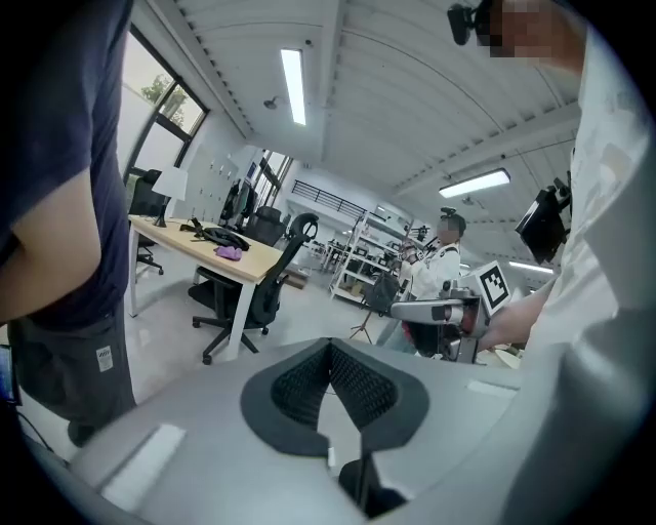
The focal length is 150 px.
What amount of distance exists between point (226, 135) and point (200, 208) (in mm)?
1664

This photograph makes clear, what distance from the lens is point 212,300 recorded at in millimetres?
811

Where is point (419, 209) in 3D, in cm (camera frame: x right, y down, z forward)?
(232.3, -130.5, 347.7)

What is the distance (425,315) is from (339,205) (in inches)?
188.93

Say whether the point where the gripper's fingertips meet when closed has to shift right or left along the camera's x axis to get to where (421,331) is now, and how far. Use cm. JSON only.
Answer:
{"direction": "right", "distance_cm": 14.6}

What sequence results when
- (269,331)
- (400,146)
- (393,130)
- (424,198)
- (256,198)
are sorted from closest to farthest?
(269,331) < (393,130) < (400,146) < (424,198) < (256,198)

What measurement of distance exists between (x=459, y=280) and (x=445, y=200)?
368.6 centimetres

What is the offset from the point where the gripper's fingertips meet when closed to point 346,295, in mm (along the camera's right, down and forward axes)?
(393, 673, 3071)

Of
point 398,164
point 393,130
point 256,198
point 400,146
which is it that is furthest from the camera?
point 256,198

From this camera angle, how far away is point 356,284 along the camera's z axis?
325.1 centimetres

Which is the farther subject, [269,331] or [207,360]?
[269,331]

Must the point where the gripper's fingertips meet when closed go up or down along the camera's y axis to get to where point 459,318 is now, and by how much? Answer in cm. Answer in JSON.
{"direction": "down", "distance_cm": 2.7}

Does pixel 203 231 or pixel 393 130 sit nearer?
pixel 203 231

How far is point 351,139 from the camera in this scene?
2339 mm

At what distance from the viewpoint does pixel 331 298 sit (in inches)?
120.66

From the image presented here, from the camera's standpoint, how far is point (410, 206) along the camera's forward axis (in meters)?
3.459

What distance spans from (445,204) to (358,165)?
215.3cm

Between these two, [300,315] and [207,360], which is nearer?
[207,360]

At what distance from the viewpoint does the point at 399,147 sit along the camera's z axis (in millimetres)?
2047

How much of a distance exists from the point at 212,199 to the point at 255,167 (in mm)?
2339

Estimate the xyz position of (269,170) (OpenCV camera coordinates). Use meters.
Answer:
(-2.009, -3.103, 4.678)

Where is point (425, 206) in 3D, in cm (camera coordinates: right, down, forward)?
(246.7, -137.7, 340.3)

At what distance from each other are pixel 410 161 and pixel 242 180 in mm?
3790

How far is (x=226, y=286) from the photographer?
2.367ft

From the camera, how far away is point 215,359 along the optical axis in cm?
84.0

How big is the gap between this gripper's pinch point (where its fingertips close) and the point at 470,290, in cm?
20.8

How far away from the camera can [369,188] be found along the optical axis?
340.0 cm
